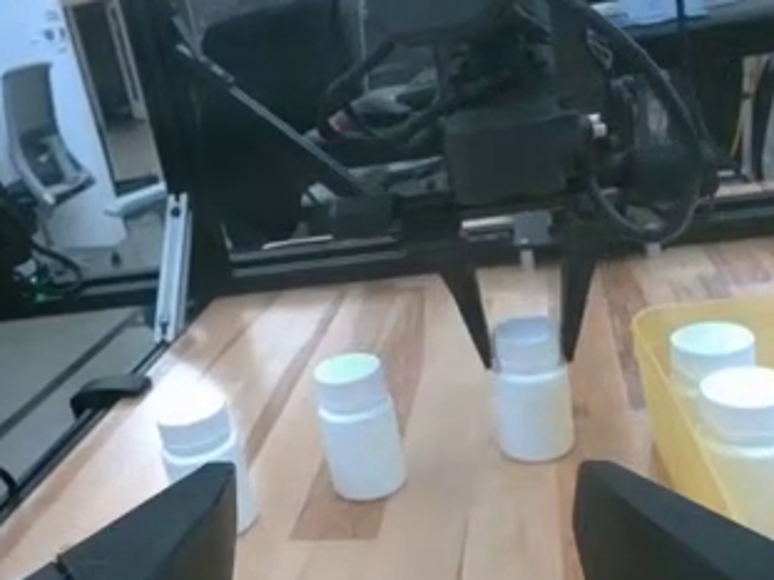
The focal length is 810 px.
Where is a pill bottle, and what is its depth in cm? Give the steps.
Position in the image: (536, 434)
Opposite edges: (526, 316), (537, 460)
Size in pixels = √((537 - 526)² + (460 - 316)²) = 144 px
Real size ≈ 7.7 cm
Depth = focal length × real size / size in pixels = 810 × 7.7 / 144 = 43.3 cm
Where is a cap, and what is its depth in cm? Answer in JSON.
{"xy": [713, 344], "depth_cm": 36.0}
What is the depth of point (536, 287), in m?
0.670
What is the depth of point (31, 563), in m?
0.433
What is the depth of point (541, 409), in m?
0.418
